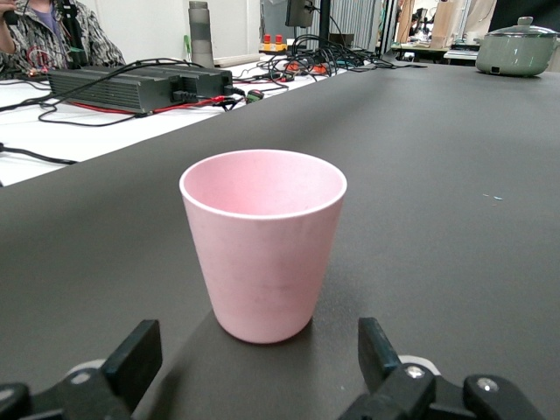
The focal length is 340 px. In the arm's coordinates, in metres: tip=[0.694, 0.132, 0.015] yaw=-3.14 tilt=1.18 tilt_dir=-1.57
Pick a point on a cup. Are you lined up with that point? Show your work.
Cup: pixel (263, 209)
Where the gripper would land if lowered straight down: (261, 341)
Error right in the image ~ -0.001 m
Error up in the image ~ 0.056 m
Image right, in the arm's axes = (cos(yaw), sin(yaw)) = (cos(-3.14), sin(-3.14)) = (-1.000, -0.002)
Image up, in the arm's axes = (-sin(yaw), cos(yaw)) = (0.002, -1.000)
Move = error right * image right + error up * image up = -0.001 * (-1.000, -0.002) + 0.056 * (0.002, -1.000) = (0.001, -0.056) m
Target = tip + move = (0.694, 0.132) + (0.001, -0.056) = (0.695, 0.076) m
Distance to move = sqrt(0.001**2 + (-0.056)**2) = 0.056 m
Lined up (within 0.02 m)? 0.056 >= 0.02, so no
